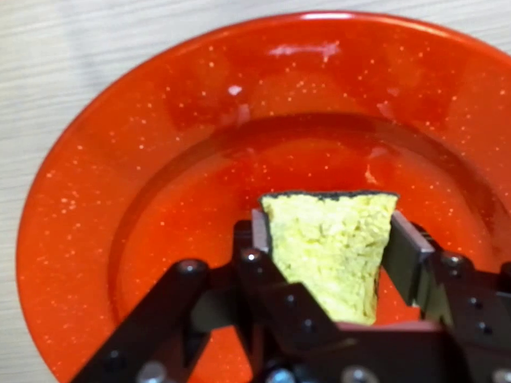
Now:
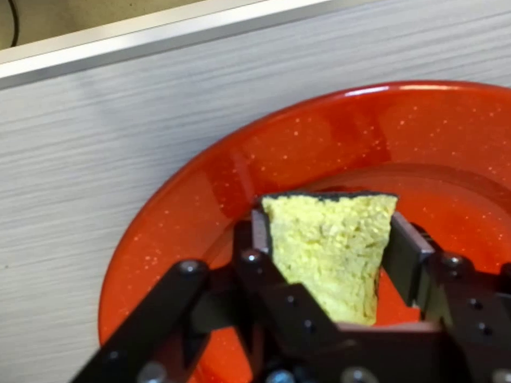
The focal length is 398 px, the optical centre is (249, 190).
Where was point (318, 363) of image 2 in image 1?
on the gripper
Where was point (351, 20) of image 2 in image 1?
out of view
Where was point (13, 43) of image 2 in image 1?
hidden
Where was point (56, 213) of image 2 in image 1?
out of view
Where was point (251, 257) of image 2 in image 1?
on the gripper
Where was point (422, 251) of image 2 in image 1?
on the gripper
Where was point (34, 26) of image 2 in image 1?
hidden
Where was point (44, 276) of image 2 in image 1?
out of view
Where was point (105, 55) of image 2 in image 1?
out of view
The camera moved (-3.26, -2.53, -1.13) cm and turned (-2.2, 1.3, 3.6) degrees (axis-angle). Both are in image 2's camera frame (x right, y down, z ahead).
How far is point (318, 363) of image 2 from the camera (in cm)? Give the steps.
Match in image 1: it moves with the camera, so can't triangulate
Estimated depth ~ 7.7 cm
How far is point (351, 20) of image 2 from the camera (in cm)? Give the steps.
Match in image 1: out of view, so can't triangulate
Estimated depth ~ 14.3 cm
